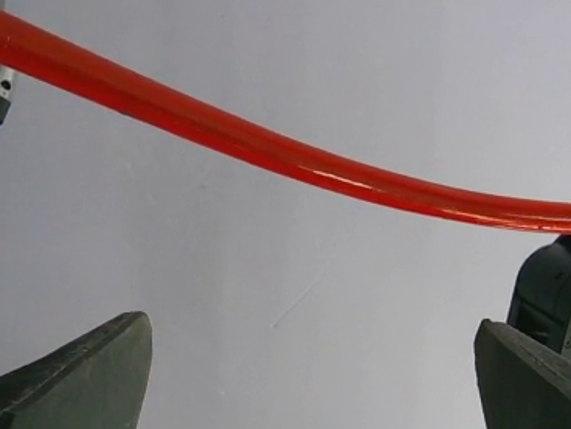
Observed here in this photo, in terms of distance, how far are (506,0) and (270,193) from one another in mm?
401

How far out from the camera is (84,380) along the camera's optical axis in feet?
0.355

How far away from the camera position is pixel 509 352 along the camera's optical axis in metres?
0.121

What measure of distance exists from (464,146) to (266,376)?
37.8cm

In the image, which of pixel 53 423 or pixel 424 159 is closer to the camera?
pixel 53 423

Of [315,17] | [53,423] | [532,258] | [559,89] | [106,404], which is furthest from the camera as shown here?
[559,89]

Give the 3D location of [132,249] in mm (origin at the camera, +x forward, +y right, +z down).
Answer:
(690, -170, 40)

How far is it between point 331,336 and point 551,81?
44.4cm

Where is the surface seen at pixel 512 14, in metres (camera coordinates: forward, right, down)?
(0.792, 0.296, -0.259)

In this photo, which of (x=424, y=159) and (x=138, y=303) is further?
(x=424, y=159)

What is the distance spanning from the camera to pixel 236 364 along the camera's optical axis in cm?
70.2

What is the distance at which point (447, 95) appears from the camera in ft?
2.523

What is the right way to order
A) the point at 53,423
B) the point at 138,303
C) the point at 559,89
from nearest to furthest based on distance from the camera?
1. the point at 53,423
2. the point at 138,303
3. the point at 559,89

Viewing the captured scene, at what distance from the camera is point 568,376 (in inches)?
3.95

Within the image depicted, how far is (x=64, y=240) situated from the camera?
67.8 cm

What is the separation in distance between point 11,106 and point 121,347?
2.038ft

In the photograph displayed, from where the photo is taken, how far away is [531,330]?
38.0 centimetres

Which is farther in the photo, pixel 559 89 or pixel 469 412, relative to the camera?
pixel 559 89

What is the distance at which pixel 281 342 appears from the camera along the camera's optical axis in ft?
2.339

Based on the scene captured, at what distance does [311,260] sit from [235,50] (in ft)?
0.851

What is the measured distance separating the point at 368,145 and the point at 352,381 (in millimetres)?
287

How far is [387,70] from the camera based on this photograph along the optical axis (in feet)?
2.482

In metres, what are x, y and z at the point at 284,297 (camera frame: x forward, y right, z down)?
(0.717, 0.000, 0.099)
